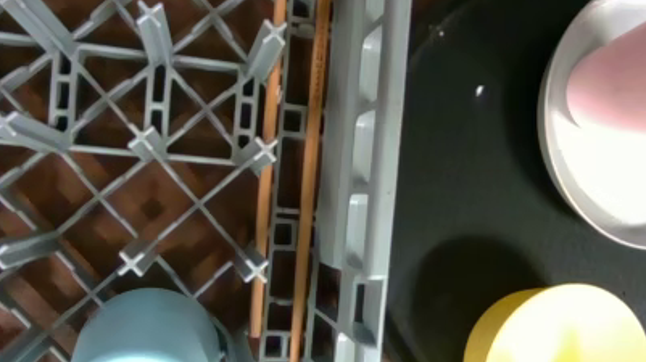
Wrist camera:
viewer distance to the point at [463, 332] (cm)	35
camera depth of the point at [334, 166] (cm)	29
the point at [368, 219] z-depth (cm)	24
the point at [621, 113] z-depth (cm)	32
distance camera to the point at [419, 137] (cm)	34
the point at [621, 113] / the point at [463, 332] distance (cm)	17
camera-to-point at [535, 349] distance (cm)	35
